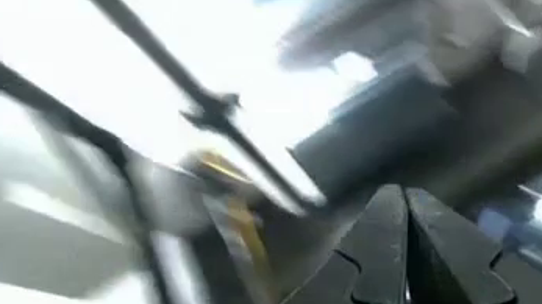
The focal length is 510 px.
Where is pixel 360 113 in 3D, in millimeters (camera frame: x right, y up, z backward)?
(570, 247, -3150)

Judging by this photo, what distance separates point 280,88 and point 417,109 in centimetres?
105.7

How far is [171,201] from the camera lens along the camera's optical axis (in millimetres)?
3339

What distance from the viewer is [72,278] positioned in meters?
3.143

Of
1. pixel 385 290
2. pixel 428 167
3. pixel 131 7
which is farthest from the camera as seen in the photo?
pixel 428 167

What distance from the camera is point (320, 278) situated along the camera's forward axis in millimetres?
67

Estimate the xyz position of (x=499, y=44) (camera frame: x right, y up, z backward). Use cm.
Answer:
(175.8, 83.0, -362.9)

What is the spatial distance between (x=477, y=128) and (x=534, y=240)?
908 millimetres

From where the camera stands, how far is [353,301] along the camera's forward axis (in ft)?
0.200

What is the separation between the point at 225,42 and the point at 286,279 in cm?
199.4

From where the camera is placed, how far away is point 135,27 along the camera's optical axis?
1.325 meters

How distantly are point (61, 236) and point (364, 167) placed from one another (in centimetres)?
189.0

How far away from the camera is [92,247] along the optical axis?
3.036m

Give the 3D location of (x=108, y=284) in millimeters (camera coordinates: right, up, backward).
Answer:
(-956, -798, -3351)

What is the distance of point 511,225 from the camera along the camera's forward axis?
332.3cm

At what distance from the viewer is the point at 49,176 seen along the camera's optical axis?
100.36 inches

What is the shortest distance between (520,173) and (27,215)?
3.004m

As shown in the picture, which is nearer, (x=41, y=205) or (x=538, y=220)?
(x=41, y=205)

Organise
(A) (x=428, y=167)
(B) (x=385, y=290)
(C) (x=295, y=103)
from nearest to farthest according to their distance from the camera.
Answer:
(B) (x=385, y=290), (C) (x=295, y=103), (A) (x=428, y=167)

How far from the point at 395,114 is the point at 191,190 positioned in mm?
1403

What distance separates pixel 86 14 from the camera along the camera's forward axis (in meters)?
1.232

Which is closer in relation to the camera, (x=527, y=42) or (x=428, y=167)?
(x=527, y=42)

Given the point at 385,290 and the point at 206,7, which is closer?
the point at 385,290
